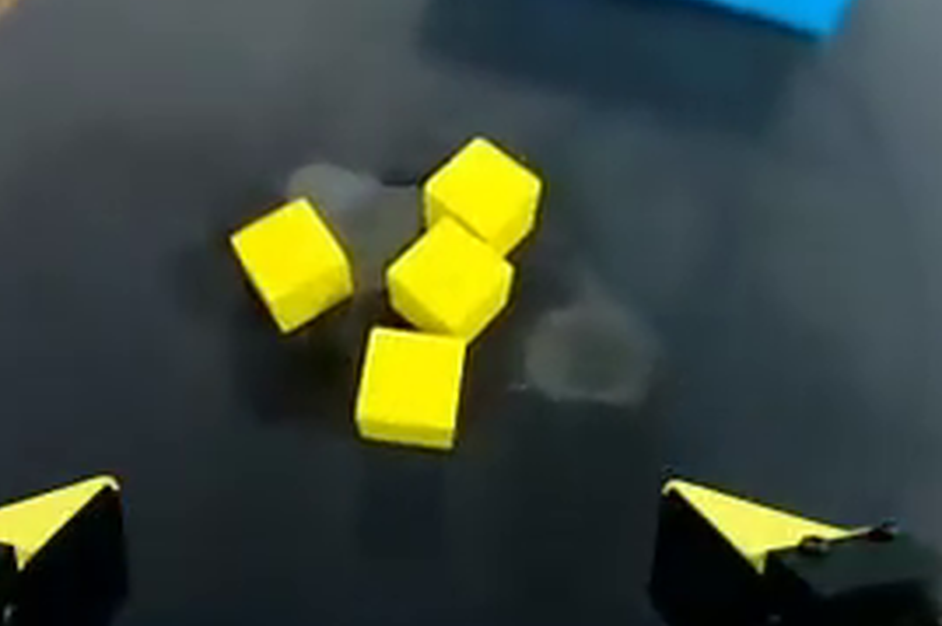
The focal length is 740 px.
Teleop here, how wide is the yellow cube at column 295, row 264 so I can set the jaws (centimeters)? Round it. Just about 3 centimeters.
